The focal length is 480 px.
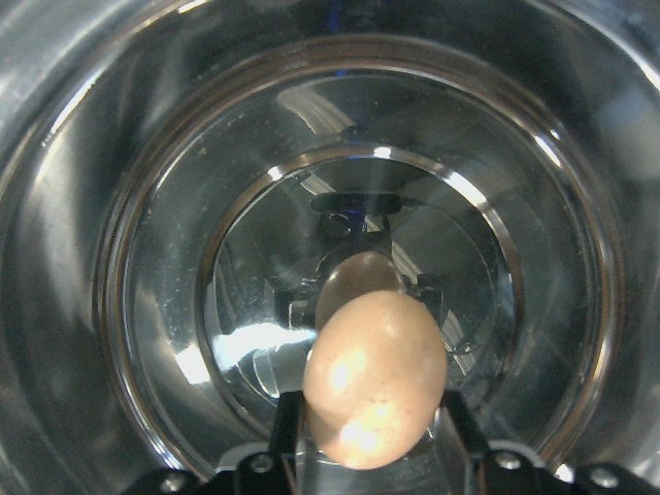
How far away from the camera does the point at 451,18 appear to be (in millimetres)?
145

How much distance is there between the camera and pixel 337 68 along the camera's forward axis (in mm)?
154

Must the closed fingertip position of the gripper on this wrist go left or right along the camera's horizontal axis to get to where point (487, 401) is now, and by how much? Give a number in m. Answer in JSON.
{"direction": "right", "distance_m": 0.054}

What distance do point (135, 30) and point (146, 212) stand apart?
6.0cm

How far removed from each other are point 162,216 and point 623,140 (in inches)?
6.20

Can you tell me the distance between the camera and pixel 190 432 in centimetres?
18.5

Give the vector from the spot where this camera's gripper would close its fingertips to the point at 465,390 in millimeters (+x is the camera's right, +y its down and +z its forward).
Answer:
(45, 3, 45)

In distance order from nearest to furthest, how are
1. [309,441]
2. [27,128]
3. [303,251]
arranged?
1. [27,128]
2. [309,441]
3. [303,251]

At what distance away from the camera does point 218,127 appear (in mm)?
154

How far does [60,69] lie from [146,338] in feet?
0.335

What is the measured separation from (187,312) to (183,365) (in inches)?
0.82

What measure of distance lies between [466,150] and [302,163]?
0.198 feet

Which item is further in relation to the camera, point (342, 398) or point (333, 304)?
point (333, 304)

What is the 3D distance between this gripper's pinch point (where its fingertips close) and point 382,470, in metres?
0.044

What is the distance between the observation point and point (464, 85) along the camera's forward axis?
6.24 inches

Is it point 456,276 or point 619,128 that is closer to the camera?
point 619,128

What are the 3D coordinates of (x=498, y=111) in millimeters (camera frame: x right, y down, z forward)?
(56, -46, 164)

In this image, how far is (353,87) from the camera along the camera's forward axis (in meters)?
0.159

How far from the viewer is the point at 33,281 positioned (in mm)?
147

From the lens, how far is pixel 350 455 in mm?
139

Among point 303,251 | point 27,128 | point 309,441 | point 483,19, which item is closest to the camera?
point 27,128

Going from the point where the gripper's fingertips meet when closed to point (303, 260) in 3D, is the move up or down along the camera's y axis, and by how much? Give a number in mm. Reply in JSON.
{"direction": "up", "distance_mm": 53}

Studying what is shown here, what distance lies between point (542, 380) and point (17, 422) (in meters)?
0.189

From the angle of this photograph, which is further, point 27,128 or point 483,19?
point 483,19

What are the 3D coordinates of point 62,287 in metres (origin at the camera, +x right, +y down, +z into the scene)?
(-0.087, 0.013, 0.153)

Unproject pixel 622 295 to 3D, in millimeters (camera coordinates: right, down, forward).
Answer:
(110, 19, 181)

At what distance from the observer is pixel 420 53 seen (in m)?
0.151
